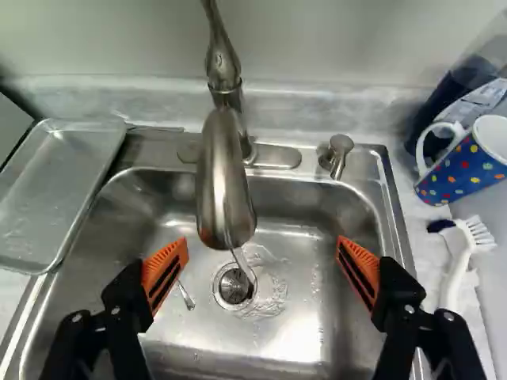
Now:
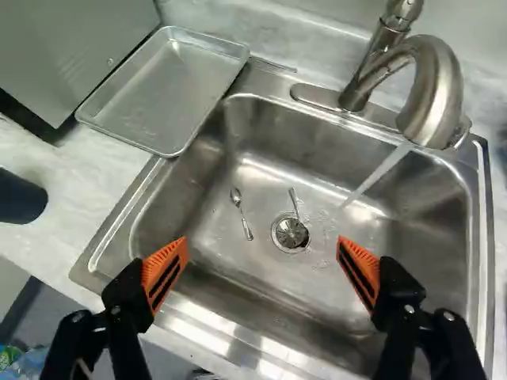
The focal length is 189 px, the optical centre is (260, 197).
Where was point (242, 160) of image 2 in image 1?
[167, 223]
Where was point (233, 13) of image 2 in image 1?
[97, 94]
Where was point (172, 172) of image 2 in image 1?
[57, 283]
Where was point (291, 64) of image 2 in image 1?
[177, 124]
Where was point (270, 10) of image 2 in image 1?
[129, 84]
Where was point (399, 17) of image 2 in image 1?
[222, 80]
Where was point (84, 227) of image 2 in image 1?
out of view
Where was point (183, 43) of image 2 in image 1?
[64, 132]
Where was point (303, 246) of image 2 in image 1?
[250, 297]
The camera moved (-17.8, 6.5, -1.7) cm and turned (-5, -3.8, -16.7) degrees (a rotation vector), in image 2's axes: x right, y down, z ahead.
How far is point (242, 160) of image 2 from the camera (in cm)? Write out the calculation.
Match in image 1: (167, 223)
Lens distortion: small
With the camera's turn undone = (167, 223) rotated by (5, 3.8, 16.7) degrees = (181, 181)
Parallax in x = 181 - 242 = -61 px
Pixels from centre = 181 - 260 = -79 px
Depth = (focal length * move right - pixels from centre * move ahead) / parallax = (189 * (-17.8) - (-79) * (-1.7)) / (-61) = (-3364.2 - 134.3) / (-61) = -3498.5 / (-61) = 57.4 cm
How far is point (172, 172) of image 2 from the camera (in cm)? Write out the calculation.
Match in image 1: (57, 283)
Lens distortion: too large to triangulate
Estimated depth ≈ 35.5 cm
